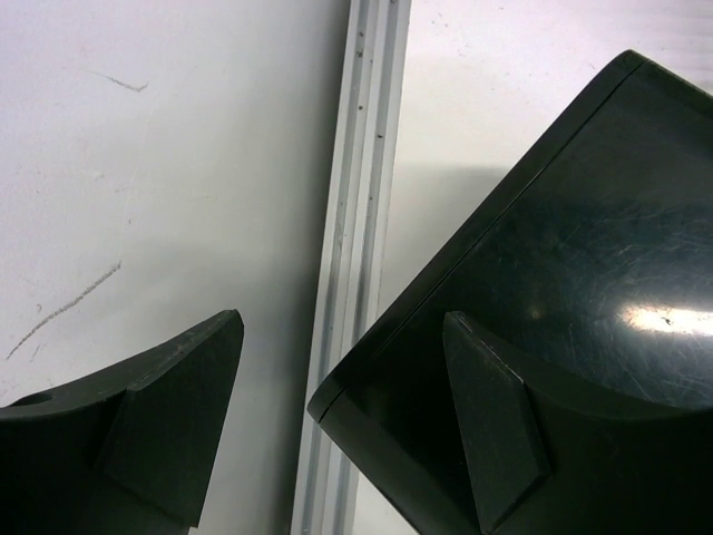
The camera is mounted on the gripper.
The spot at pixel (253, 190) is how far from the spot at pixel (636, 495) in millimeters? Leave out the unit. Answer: 372
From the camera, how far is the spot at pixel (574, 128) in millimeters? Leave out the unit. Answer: 144
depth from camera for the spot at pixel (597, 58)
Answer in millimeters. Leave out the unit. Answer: 317
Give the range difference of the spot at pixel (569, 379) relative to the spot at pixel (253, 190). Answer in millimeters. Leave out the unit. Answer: -300
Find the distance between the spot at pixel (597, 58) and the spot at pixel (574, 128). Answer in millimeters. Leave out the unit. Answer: 230
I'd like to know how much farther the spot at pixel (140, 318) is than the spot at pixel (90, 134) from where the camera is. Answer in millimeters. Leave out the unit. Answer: 44
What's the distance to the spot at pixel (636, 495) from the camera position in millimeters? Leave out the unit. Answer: 53
